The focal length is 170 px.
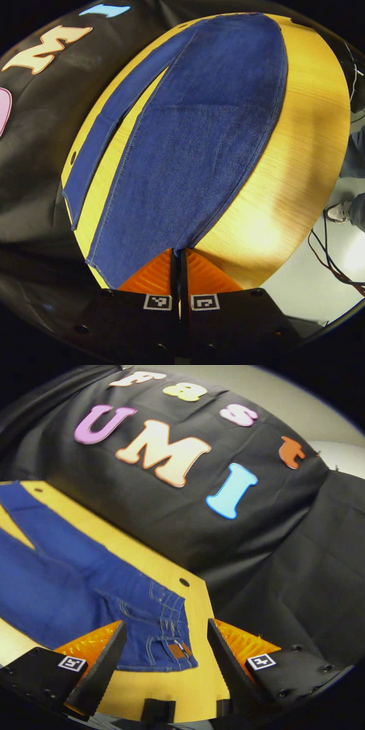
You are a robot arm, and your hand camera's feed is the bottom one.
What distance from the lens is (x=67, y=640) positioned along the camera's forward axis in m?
0.185

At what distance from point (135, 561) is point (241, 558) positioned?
578mm

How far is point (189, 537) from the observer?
74.0 cm

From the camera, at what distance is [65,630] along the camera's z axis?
19.9 centimetres

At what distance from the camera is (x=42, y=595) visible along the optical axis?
0.214m

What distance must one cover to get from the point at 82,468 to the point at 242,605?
3.984 ft

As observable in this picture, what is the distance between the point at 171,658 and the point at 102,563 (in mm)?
372

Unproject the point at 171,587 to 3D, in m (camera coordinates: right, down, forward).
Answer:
(-0.044, 0.180, 0.627)

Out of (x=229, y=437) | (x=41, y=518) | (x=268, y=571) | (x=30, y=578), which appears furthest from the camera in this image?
(x=268, y=571)

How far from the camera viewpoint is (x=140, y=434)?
1.707 ft

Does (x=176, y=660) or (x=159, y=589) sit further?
(x=159, y=589)

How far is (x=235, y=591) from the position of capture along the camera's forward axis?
0.941 m

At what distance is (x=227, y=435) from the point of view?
0.569 metres

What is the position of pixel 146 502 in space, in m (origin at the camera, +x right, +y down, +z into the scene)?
(-0.150, -0.216, 0.659)

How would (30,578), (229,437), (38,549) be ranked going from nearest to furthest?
(30,578) < (38,549) < (229,437)

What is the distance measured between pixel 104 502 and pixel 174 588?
536 mm

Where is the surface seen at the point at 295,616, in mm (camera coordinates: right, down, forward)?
(625, 412, 641)

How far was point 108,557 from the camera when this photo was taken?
0.502 meters

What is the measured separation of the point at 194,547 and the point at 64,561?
56.5 cm

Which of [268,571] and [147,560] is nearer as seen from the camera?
[147,560]

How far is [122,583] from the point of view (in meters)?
0.445

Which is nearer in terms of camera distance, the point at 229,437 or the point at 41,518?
the point at 41,518

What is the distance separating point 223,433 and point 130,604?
87.0cm
